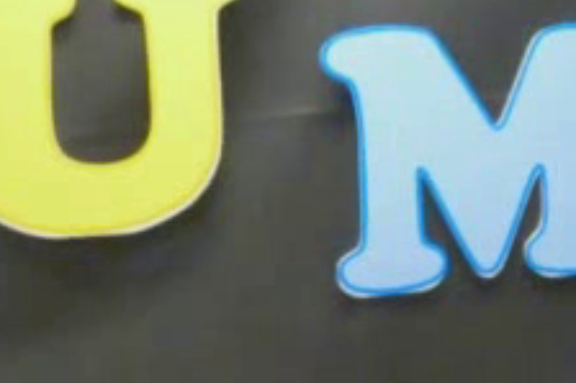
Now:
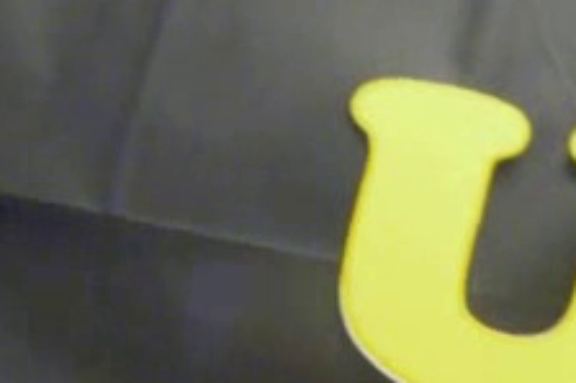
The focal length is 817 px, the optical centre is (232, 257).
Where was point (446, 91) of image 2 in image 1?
out of view
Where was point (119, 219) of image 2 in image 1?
out of view
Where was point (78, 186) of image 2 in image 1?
out of view
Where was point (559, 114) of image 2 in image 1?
out of view
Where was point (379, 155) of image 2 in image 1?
out of view
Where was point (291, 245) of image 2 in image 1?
out of view
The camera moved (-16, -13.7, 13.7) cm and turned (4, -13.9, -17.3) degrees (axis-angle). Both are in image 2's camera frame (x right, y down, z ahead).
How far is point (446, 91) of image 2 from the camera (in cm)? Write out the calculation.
Match in image 1: out of view, so can't triangulate
Depth by eye ≈ 78.8 cm
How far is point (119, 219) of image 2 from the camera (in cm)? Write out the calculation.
Match in image 1: out of view, so can't triangulate
Depth by eye ≈ 85.2 cm
